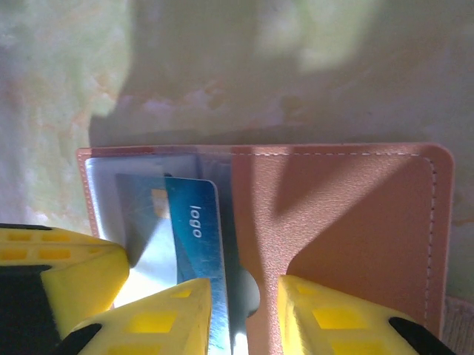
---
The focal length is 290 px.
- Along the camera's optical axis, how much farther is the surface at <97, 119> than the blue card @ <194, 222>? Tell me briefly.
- Estimated 42 mm.
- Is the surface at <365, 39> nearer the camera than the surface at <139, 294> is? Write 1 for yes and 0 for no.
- 1
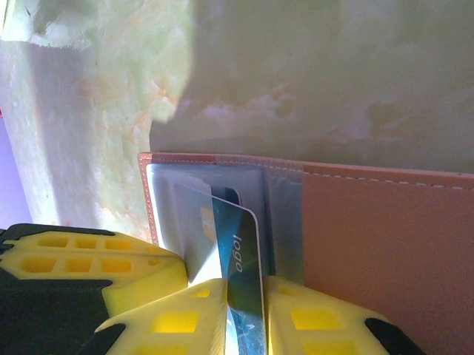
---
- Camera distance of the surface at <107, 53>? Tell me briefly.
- Its depth is about 160 mm.
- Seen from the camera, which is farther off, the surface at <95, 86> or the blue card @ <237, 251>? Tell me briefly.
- The surface at <95, 86>, by depth.
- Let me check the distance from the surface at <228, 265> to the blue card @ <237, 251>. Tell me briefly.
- Looks like 9 mm.
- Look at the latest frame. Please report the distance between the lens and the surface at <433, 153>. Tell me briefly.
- It's 63 mm away.
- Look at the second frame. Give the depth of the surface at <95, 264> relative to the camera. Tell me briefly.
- 102 mm from the camera.
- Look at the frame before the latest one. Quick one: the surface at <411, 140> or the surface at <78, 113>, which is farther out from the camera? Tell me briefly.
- I'd go with the surface at <78, 113>.
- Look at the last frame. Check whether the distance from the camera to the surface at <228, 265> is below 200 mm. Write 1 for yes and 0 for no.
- 1
